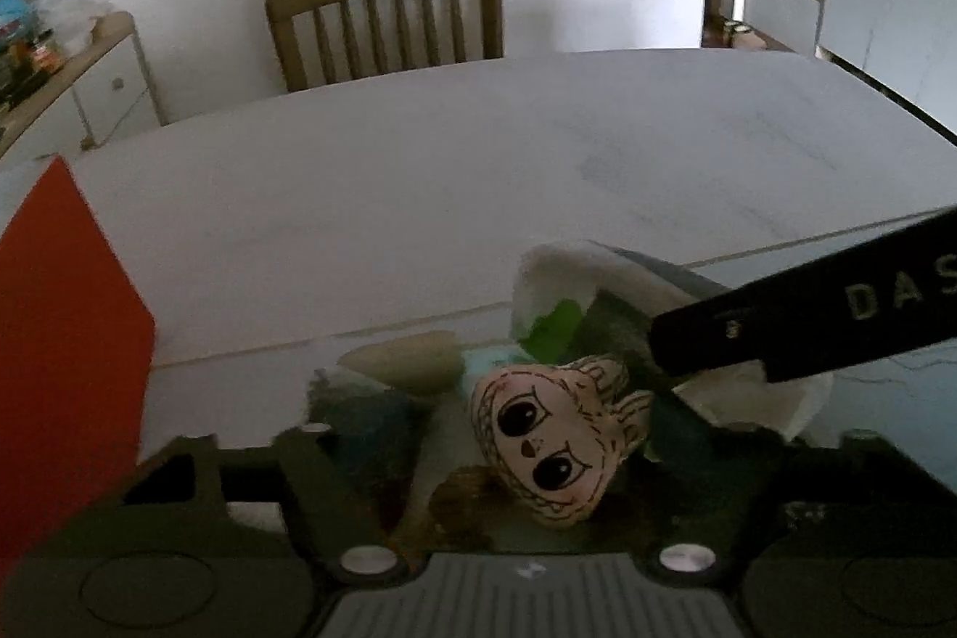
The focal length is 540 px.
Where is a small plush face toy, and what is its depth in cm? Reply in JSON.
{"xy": [553, 429], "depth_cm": 14.7}
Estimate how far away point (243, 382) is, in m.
0.214
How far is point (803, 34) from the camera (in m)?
2.259
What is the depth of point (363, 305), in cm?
24.7
